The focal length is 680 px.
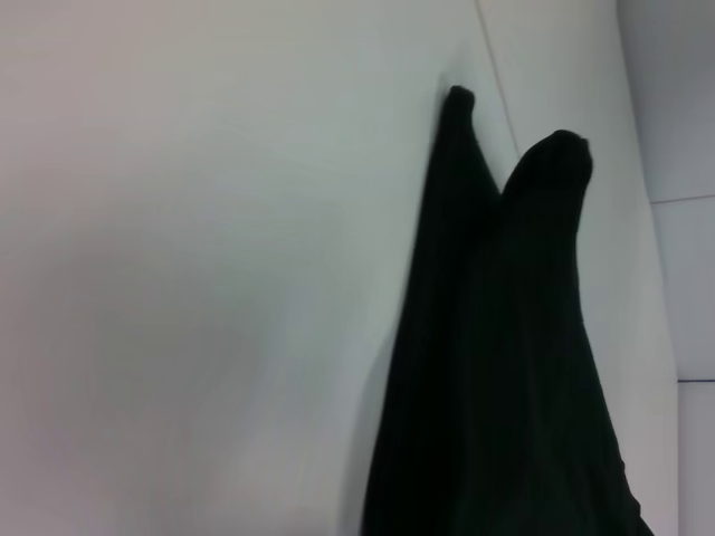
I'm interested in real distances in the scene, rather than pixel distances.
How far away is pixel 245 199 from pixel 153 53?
40 millimetres

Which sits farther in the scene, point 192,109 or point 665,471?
point 665,471

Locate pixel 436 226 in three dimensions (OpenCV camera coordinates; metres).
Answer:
(0.034, -0.019, 0.272)

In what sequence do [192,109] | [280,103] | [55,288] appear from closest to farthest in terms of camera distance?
[55,288] < [192,109] < [280,103]

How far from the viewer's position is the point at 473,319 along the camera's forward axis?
0.873 feet

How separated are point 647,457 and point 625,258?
232mm

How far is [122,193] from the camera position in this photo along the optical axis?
133 mm

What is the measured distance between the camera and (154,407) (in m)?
0.14

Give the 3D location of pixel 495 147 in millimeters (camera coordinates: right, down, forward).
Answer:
(77, -66, 361)

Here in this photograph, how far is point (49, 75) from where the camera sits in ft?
0.40

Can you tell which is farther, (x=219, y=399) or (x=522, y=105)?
(x=522, y=105)

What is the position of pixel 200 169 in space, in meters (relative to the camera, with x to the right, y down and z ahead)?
(-0.034, -0.023, 0.154)

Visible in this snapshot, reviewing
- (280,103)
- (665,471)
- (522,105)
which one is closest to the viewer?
(280,103)

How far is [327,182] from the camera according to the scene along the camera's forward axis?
0.668 feet

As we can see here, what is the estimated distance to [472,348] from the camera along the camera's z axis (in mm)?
260

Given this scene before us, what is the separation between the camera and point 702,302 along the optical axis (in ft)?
3.62

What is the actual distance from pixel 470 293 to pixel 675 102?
77.7cm

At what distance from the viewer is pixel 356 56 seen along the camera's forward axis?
0.23 m

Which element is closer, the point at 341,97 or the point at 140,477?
the point at 140,477

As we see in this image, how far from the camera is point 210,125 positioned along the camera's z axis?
15.8 cm

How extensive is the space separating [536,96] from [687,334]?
0.86 m

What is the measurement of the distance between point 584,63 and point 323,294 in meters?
0.51
